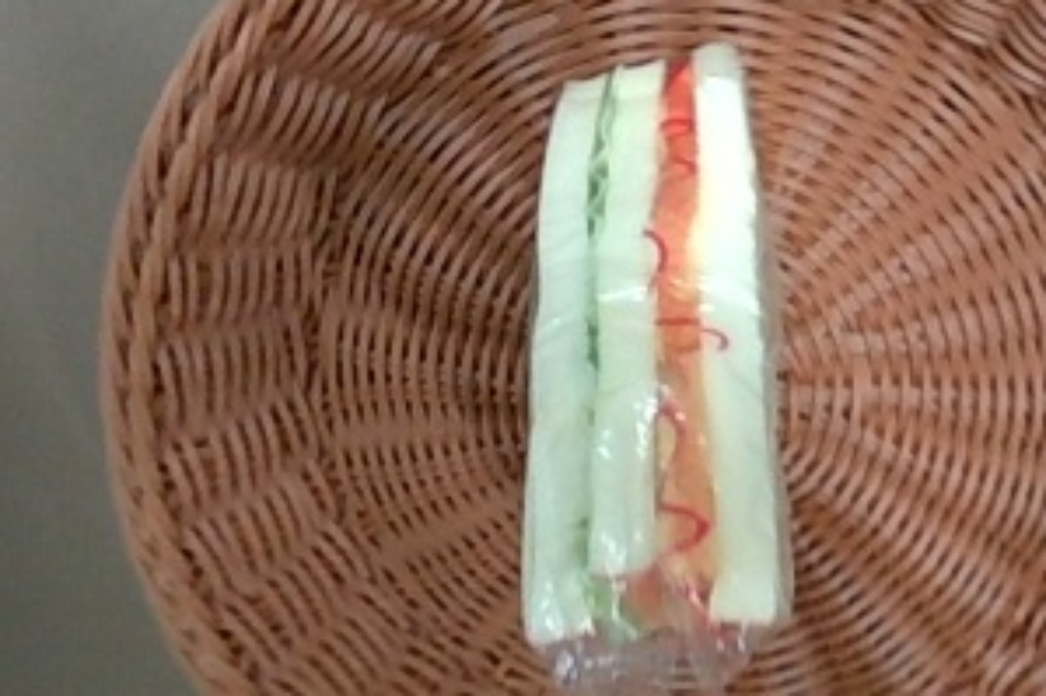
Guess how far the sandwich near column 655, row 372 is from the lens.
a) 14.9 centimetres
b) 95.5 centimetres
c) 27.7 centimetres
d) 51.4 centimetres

c) 27.7 centimetres

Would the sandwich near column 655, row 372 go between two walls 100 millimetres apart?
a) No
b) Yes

b) Yes

